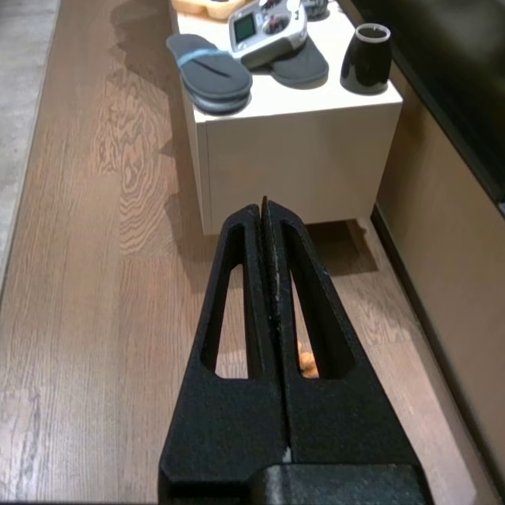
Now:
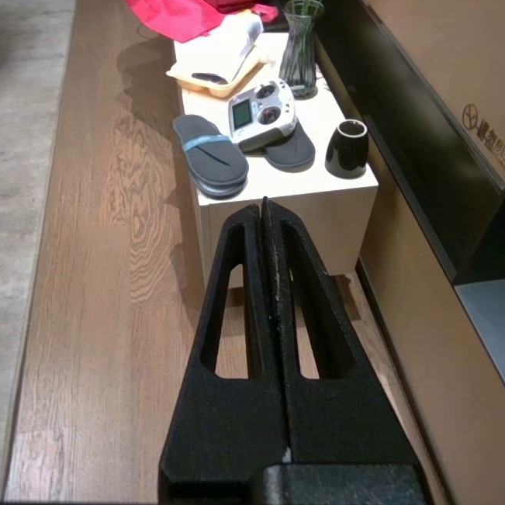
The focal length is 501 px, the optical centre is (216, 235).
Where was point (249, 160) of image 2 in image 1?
[253, 76]
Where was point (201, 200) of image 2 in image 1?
[197, 118]
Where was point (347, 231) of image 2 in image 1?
[363, 168]
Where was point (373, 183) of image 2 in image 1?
[396, 99]
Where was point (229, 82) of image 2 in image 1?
[230, 0]
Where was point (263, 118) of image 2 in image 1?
[269, 28]
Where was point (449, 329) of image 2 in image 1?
[490, 260]
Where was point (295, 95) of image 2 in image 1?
[306, 11]
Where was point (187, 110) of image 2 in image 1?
[182, 30]
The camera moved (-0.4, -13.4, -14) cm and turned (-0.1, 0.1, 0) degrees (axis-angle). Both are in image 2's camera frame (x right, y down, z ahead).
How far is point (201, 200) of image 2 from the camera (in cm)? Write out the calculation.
Same point in image 1: (197, 118)
Lens distortion: small
Corrected for the turn = (197, 118) rotated by (0.1, -0.1, 0) degrees = (196, 117)
Parallax in y = 117 - 200 = -83 px
Pixels from centre = 117 - 235 = -118 px
Depth = (focal length · move down - pixels from centre · move ahead) / parallax = (501 · (-13.4) - (-118) · (-14)) / (-83) = (-6713.4 - 1652) / (-83) = -8365.4 / (-83) = 100.8 cm
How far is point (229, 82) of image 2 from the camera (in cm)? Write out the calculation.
Same point in image 1: (230, 0)
Lens distortion: small
Corrected for the turn = (230, 0) rotated by (0.1, -0.1, 0) degrees = (229, -1)
Parallax in y = -1 - 82 = -83 px
Pixels from centre = -1 - 235 = -236 px
Depth = (focal length · move down - pixels from centre · move ahead) / parallax = (501 · (-13.4) - (-236) · (-14)) / (-83) = (-6713.4 - 3304) / (-83) = -10017.4 / (-83) = 120.7 cm
